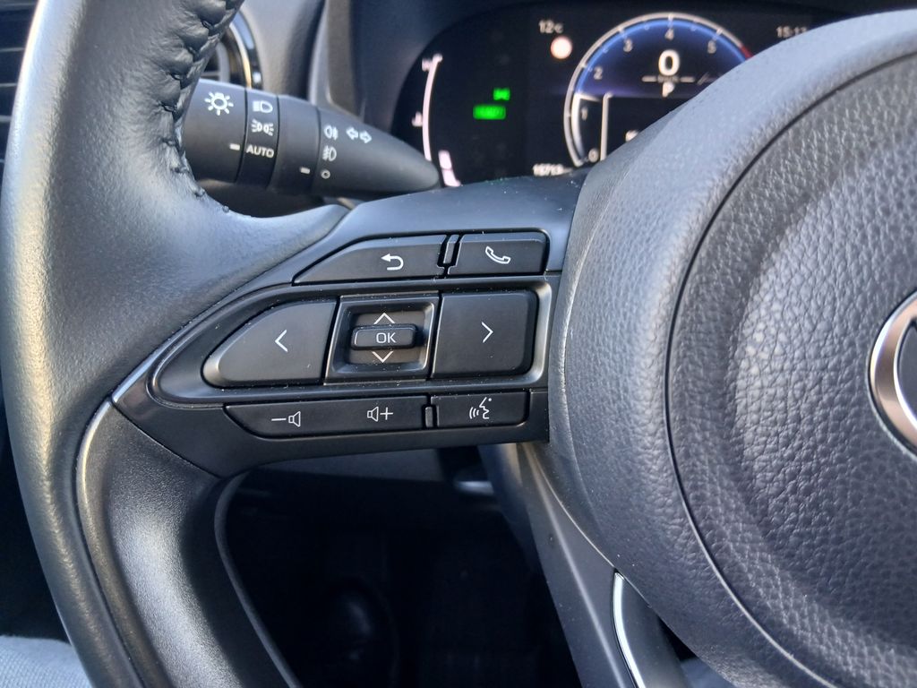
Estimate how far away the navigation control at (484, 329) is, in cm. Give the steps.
Opposite edges: (436, 335), (533, 334)
True span ≈ 2.1 cm
Span in the image = √((533 - 436)² + (335 - 334)²) = 97 px
Focal length ≈ 690 px
Distance = focal length · true span / span in the image = 690 · 2.1 / 97 = 14.9 cm
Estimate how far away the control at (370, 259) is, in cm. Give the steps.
Opposite edges: (295, 278), (444, 269)
True span ≈ 3.1 cm
Span in the image = √((444 - 295)² + (278 - 269)²) = 149 px
Distance = focal length · true span / span in the image = 690 · 3.1 / 149 = 14.4 cm
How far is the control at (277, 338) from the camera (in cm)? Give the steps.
Opposite edges: (203, 364), (324, 357)
True span ≈ 2.6 cm
Span in the image = √((324 - 203)² + (364 - 357)²) = 121 px
Distance = focal length · true span / span in the image = 690 · 2.6 / 121 = 14.8 cm
